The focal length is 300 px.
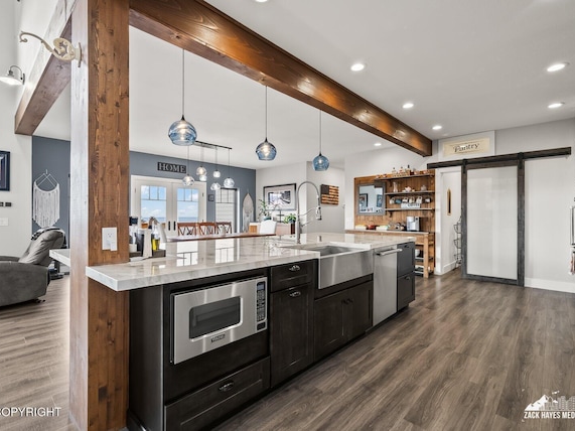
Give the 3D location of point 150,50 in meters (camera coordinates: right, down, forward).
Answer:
(-1.29, -1.54, 2.77)

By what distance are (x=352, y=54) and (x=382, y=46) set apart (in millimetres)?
267

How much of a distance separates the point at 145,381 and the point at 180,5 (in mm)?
2360

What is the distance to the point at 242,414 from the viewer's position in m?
1.78

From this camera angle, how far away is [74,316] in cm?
171

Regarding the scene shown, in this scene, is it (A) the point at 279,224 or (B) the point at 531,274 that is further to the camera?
(A) the point at 279,224

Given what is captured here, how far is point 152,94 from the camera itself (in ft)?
12.3

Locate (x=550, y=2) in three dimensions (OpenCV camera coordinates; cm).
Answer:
(186, -151, 222)

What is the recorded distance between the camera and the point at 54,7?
2273 millimetres

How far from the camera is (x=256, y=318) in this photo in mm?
1830

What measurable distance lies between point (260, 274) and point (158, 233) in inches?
30.3

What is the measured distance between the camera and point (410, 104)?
13.8ft

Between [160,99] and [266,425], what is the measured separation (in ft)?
12.6

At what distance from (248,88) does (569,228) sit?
5207 mm

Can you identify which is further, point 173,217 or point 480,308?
point 173,217

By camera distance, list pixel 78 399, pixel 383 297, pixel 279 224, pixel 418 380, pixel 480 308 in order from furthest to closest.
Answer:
pixel 279 224
pixel 480 308
pixel 383 297
pixel 418 380
pixel 78 399

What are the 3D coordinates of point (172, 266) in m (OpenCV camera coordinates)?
(-0.61, 0.27, 1.57)

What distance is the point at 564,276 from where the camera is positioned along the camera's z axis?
4899 millimetres

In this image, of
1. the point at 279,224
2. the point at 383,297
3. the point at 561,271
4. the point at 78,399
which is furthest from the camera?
the point at 279,224

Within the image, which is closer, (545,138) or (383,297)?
(383,297)

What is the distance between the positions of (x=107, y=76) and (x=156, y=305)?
1287mm

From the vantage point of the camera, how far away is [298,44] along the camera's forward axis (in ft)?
8.85

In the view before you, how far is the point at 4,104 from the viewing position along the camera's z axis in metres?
4.44
